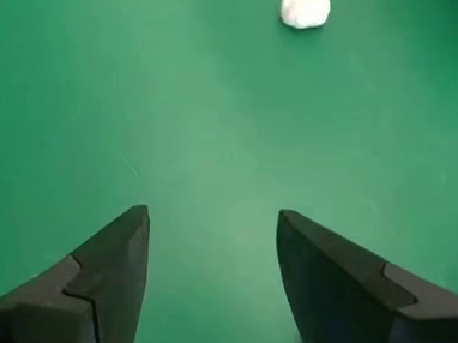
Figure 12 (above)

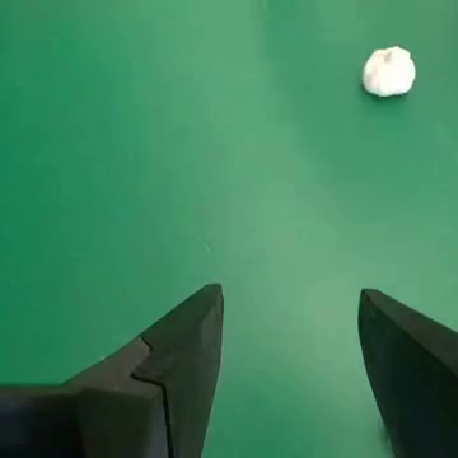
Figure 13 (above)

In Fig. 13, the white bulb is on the right.
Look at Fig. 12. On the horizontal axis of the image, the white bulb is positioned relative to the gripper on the right.
